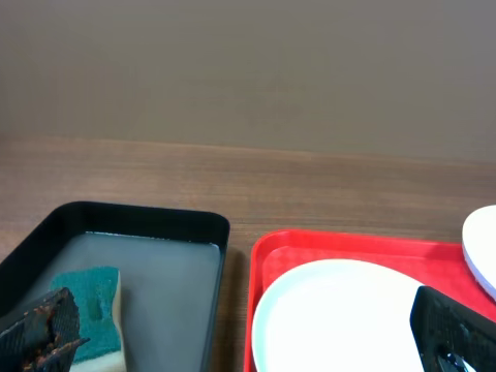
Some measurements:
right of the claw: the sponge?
no
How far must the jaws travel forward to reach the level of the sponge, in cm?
Estimated 14.0 centimeters.
